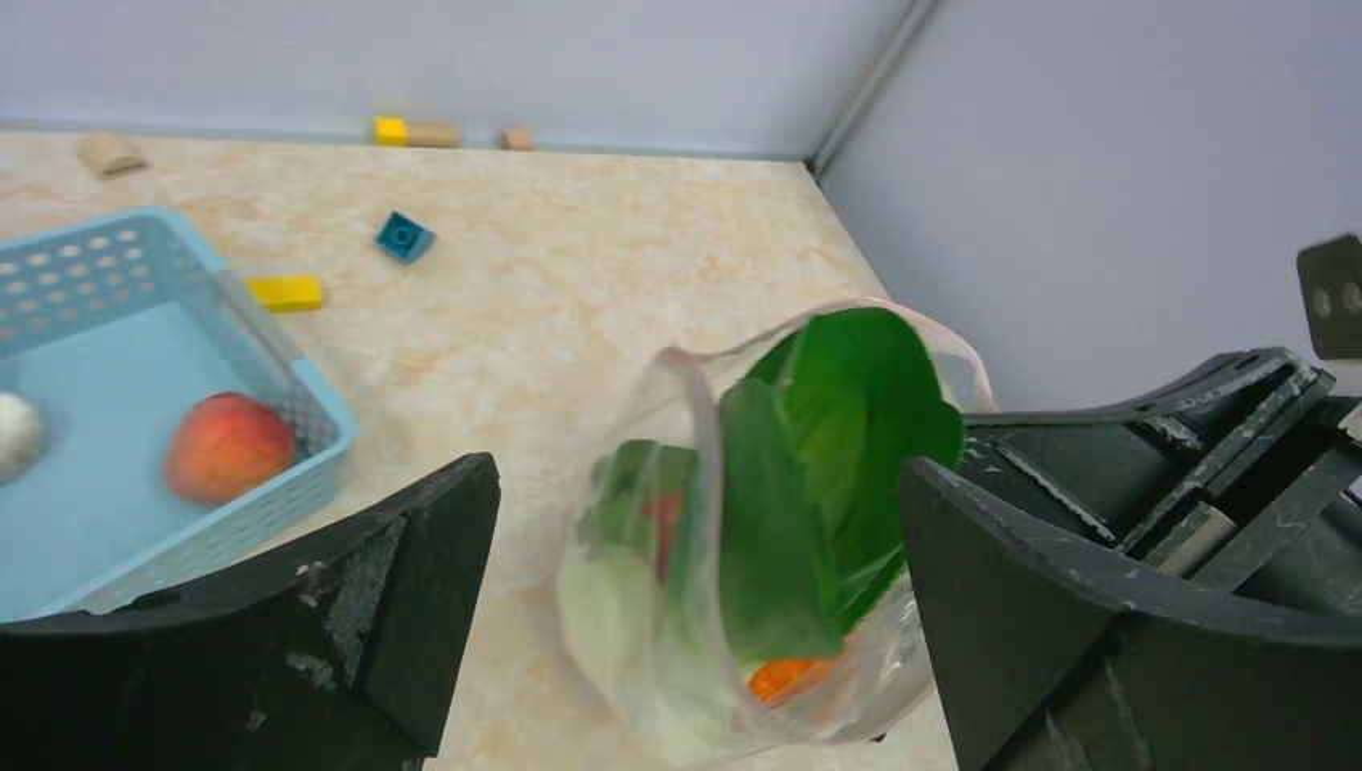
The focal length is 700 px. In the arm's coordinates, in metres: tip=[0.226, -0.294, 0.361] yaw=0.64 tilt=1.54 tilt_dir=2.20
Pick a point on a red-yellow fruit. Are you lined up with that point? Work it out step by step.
Red-yellow fruit: at (233, 445)
Going straight down, the gripper lands at: (463, 761)
Gap right in the image ≈ -0.164 m
Gap up in the image ≈ 0.136 m
Image right, in the arm's axes = (cos(yaw), sin(yaw)) = (cos(0.64), sin(0.64)) = (0.802, 0.597)
Image up, in the arm's axes = (-sin(yaw), cos(yaw)) = (-0.597, 0.802)
Move = gap right × image right + gap up × image up = -0.164 × (0.802, 0.597) + 0.136 × (-0.597, 0.802) = (-0.213, 0.011) m
Target = tip + move = (0.226, -0.294) + (-0.213, 0.011) = (0.013, -0.283) m
Length of the move = √((-0.213)² + 0.011²) = 0.213 m
Lined up (within 0.02 m)? 0.213 ≥ 0.02, so no
